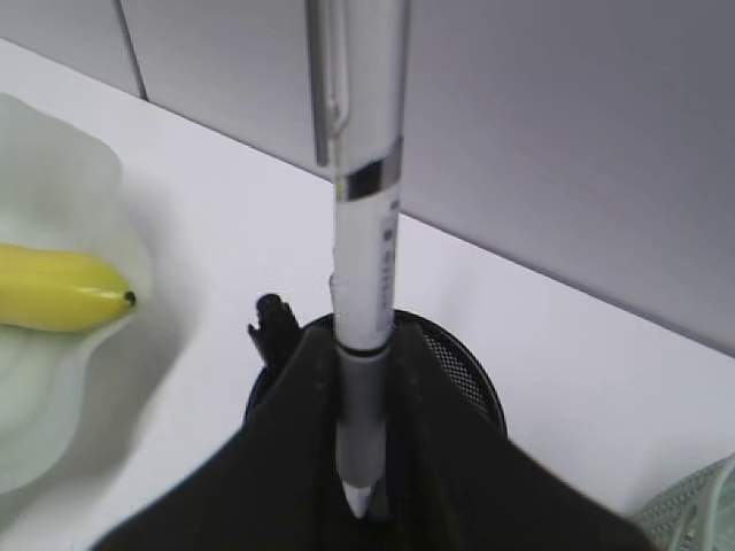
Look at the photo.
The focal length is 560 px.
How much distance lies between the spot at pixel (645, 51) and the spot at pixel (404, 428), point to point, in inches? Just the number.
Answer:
7.1
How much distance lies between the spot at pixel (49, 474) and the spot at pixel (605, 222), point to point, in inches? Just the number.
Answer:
10.9
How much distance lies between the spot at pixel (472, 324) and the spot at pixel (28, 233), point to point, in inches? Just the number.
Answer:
9.4
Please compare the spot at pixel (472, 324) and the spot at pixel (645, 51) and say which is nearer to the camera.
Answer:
spot at pixel (645, 51)
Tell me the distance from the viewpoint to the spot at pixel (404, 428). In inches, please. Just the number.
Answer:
3.6
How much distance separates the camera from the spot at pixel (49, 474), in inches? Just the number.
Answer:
9.3
